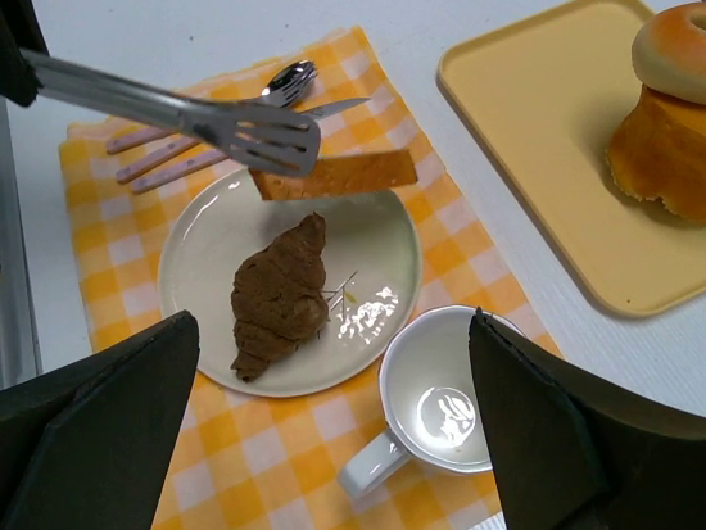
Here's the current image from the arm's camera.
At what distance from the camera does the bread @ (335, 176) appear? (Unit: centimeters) 32.9 cm
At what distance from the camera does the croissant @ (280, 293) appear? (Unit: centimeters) 33.9 cm
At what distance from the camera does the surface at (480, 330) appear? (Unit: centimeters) 13.9 cm
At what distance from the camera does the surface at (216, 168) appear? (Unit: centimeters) 46.1 cm
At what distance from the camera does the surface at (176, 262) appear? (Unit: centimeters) 41.5 cm
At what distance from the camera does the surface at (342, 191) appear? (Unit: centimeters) 33.3 cm
